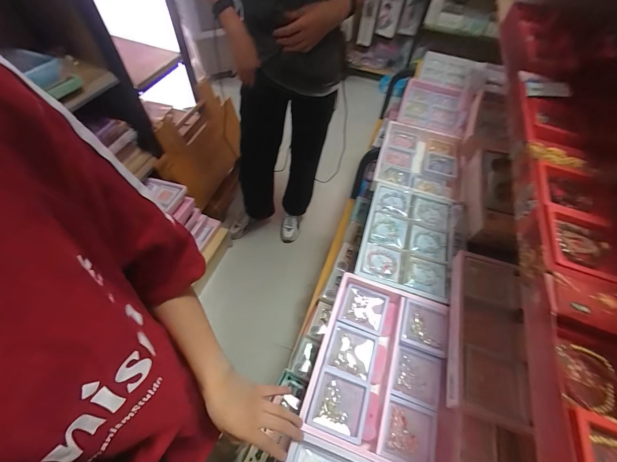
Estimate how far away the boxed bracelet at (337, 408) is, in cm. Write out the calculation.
Edges: (311, 402), (363, 421)
Actual size ~ 9.3 cm
Apparent size = sqrt((363 - 311)**2 + (421 - 402)**2) = 55 px
Focal length ~ 280 px
Depth = focal length * actual size / apparent size = 280 * 9.3 / 55 = 47.3 cm
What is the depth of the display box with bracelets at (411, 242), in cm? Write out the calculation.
Edges: (425, 194), (399, 289)
Actual size ~ 23.4 cm
Apparent size = sqrt((425 - 399)**2 + (289 - 194)**2) = 98 px
Depth = focal length * actual size / apparent size = 280 * 23.4 / 98 = 66.9 cm
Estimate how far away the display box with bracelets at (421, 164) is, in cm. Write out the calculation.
Edges: (379, 153), (457, 174)
Actual size ~ 24.4 cm
Apparent size = sqrt((457 - 379)**2 + (174 - 153)**2) = 81 px
Depth = focal length * actual size / apparent size = 280 * 24.4 / 81 = 84.3 cm
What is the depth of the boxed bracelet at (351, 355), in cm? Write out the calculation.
Edges: (329, 344), (372, 362)
Actual size ~ 8.9 cm
Apparent size = sqrt((372 - 329)**2 + (362 - 344)**2) = 47 px
Depth = focal length * actual size / apparent size = 280 * 8.9 / 47 = 53.0 cm
